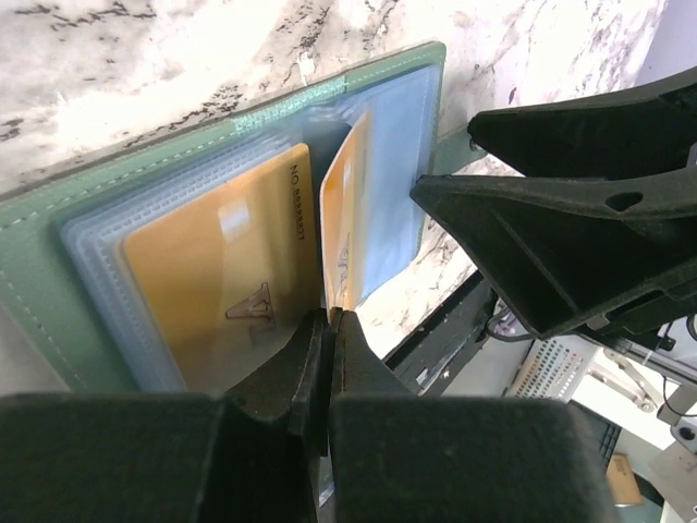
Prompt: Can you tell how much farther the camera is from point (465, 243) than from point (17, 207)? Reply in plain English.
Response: 0.101 metres, approximately.

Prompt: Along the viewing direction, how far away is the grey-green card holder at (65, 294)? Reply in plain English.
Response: Somewhere near 0.090 metres.

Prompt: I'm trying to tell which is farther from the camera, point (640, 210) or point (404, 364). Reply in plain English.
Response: Point (404, 364), by depth.

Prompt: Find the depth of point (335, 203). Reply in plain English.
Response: Somewhere near 0.131 metres.

